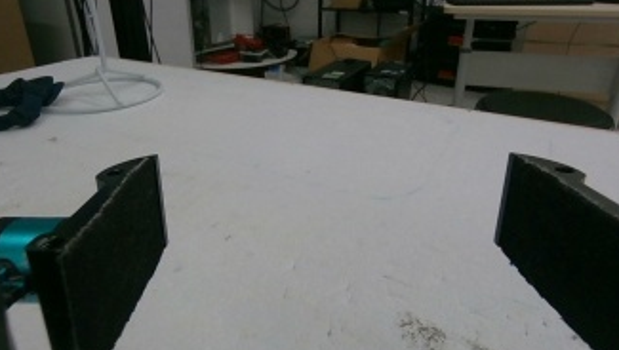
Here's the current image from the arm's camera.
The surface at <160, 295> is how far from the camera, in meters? 0.181 meters
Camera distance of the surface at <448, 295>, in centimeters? 18.5 centimeters
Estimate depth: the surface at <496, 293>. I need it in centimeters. 18.6 centimeters
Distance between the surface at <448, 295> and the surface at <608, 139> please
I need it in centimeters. 25.3 centimeters
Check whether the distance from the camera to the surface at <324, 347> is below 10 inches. yes
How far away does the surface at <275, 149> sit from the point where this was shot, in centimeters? 32.6 centimeters
